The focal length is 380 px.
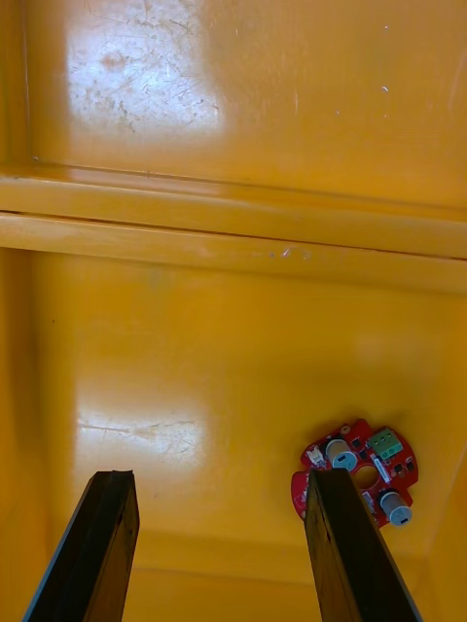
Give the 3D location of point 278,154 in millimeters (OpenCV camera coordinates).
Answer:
(30, -82, 212)

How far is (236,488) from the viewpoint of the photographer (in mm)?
284

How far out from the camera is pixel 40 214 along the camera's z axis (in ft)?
0.546

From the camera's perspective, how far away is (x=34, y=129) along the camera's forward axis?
0.703 ft

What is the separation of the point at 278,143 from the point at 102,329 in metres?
0.157

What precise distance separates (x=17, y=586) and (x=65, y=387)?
0.510ft

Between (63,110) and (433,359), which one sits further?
(433,359)

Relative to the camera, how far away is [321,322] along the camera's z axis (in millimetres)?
241

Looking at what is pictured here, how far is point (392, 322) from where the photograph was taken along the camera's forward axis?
239 millimetres

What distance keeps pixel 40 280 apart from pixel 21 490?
0.491 feet

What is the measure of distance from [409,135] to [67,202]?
0.591 feet

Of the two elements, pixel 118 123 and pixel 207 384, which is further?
pixel 207 384

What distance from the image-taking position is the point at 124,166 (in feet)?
0.715

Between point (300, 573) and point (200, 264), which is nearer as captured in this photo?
point (200, 264)

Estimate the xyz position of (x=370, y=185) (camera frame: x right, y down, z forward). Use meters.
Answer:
(0.082, -0.066, 0.215)

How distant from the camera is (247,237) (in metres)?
0.164

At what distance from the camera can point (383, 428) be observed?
255mm

